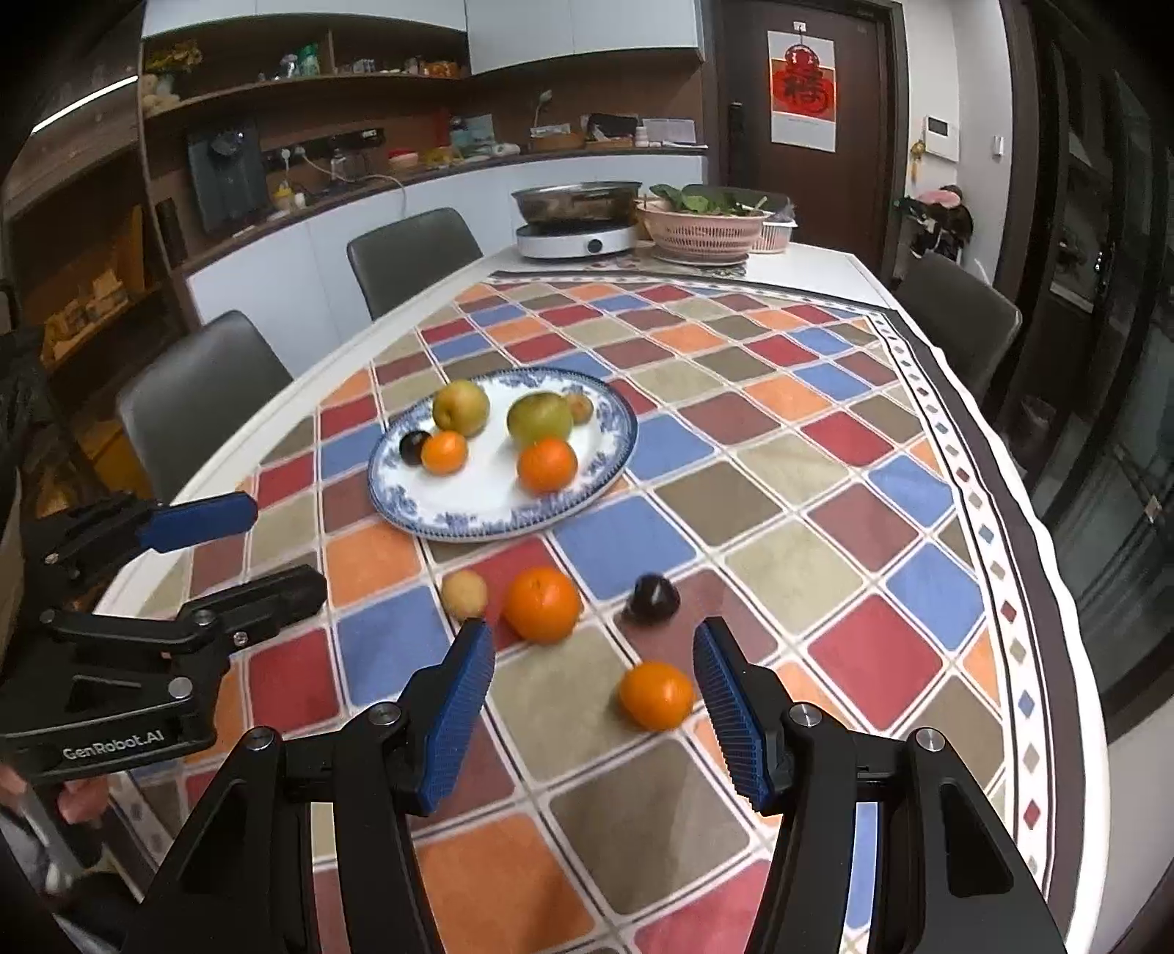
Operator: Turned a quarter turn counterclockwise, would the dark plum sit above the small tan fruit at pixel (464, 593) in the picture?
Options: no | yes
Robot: yes
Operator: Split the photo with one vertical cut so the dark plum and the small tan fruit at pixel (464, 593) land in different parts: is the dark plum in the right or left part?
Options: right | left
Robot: right
